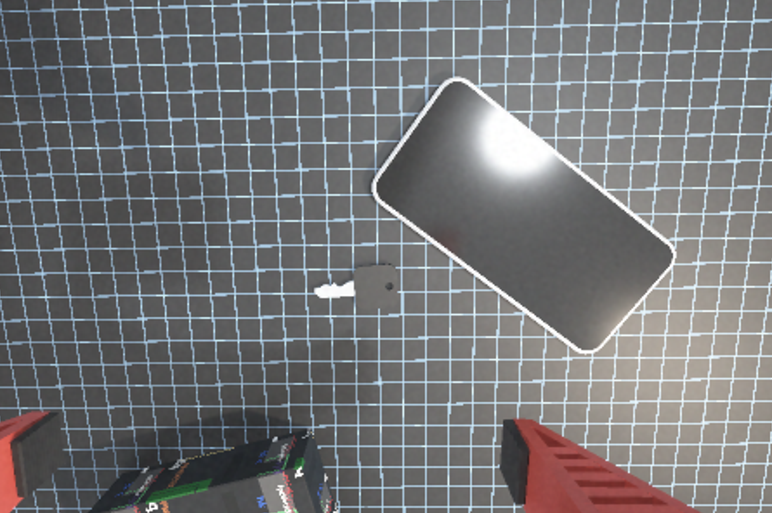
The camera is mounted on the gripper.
Operator: Where's the key at 366,286 relative to you, gripper frame, all three ways? Measure in centimetres. A rough figure will do. Just the number. Use signs: + is right and up and forward.
Robot: 2, 1, 16
Operator: How far ahead of the fingertips is the phone at 521,217, measured along the gripper's pointing direction? Measure in centimetres. A rough figure will do. Just the number.
Robot: 16
Operator: In the wrist cam view, is the phone at 521,217 up or down from where the gripper points, and by how much? Measure in centimetres. A rough figure will do. Just the number. Positive means up.
Robot: 4
Operator: is the phone at 521,217 left of the jaws
Robot: nope
